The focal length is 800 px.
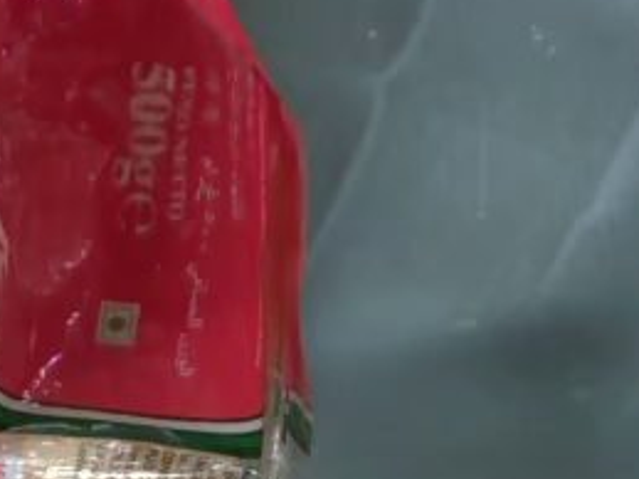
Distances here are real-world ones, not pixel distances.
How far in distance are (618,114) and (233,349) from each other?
0.258ft

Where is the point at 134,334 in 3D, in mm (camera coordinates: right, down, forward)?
(-23, 12, 96)

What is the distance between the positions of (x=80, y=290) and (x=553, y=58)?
3.44 inches

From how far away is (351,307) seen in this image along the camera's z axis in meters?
0.142

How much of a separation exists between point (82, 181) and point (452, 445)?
0.268ft

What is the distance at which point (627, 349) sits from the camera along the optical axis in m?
0.141

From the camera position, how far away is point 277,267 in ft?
0.339

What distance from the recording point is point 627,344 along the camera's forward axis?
141mm

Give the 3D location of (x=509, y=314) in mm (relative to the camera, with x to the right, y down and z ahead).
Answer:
(31, 13, 142)

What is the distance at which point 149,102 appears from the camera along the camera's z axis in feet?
0.312

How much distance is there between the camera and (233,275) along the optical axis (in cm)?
9.7

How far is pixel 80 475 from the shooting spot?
93mm

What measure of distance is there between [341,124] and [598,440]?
0.223ft

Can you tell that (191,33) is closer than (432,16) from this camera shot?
Yes

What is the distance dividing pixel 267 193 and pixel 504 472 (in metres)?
0.073

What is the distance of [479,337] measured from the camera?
0.142m

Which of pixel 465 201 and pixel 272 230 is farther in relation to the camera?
pixel 465 201

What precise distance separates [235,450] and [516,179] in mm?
70

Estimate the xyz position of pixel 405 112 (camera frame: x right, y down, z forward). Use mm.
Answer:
(14, -21, 141)

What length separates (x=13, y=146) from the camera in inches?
3.66

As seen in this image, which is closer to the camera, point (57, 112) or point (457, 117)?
point (57, 112)
